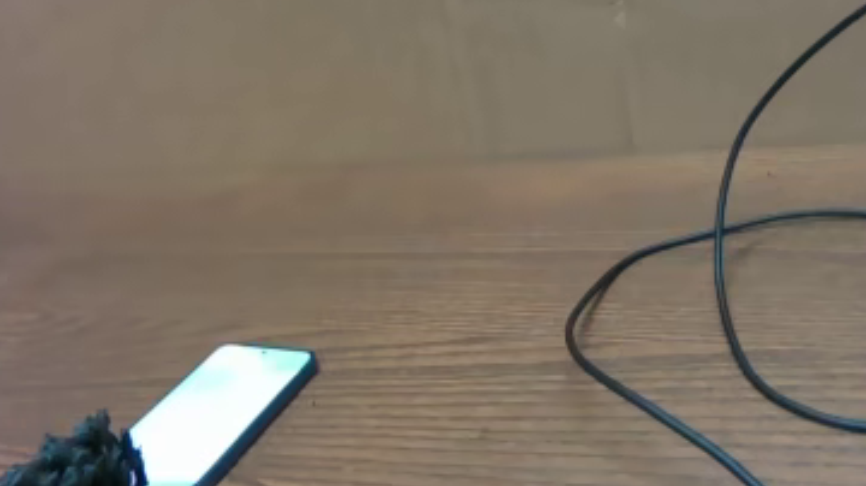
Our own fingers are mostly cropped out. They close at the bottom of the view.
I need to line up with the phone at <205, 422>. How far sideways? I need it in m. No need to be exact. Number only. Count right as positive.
-0.18
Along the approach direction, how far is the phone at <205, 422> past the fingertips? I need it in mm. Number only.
249
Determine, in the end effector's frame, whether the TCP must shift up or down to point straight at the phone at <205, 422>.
down
